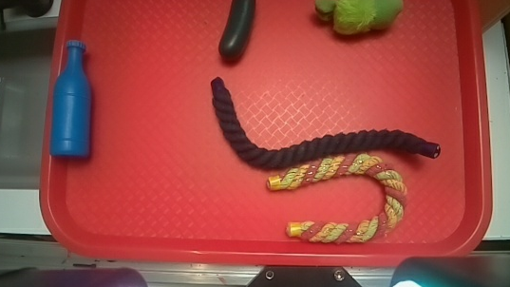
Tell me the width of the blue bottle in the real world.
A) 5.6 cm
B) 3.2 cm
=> B) 3.2 cm
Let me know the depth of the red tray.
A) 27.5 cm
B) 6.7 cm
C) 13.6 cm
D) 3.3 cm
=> A) 27.5 cm
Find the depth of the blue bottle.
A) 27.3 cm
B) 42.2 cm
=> A) 27.3 cm
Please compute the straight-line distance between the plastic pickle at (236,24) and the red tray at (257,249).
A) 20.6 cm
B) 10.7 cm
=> A) 20.6 cm
